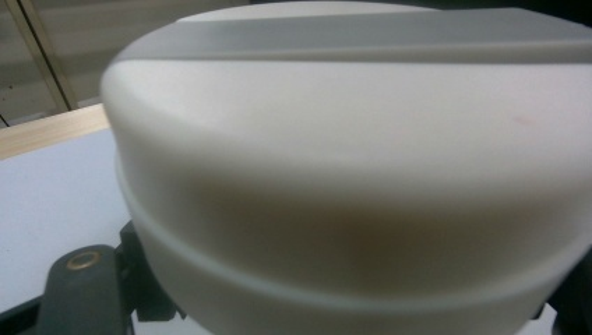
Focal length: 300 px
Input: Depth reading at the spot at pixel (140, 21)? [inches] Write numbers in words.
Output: Forty-nine inches
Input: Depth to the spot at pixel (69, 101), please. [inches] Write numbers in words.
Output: Forty-six inches
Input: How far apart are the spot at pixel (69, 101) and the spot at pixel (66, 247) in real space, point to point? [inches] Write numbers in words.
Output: Fifty-two inches
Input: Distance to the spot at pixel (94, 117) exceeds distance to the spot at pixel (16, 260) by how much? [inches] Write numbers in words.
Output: Six inches
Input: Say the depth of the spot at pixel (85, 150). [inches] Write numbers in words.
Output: Nine inches
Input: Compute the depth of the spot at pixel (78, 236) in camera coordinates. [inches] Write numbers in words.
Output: Seven inches
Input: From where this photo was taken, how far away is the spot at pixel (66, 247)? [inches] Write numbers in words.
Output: Six inches
